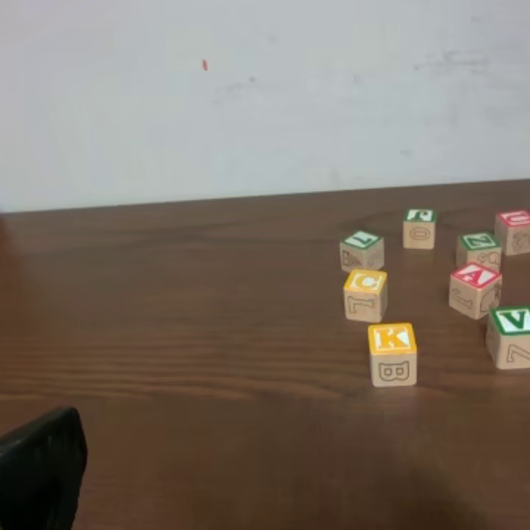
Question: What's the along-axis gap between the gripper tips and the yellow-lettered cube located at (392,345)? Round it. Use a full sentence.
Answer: The forward distance from the fingertips along the gripper's pointing direction to the yellow-lettered cube located at (392,345) is 0.19 m.

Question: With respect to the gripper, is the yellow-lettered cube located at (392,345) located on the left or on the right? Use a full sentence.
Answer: In the photo, the yellow-lettered cube located at (392,345) is found to the right of the gripper.

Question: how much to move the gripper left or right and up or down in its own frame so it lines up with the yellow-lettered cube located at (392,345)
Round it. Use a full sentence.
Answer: To center the yellow-lettered cube located at (392,345) on the tool axis, the gripper moves 0.05 m to the right and 0.11 m down.

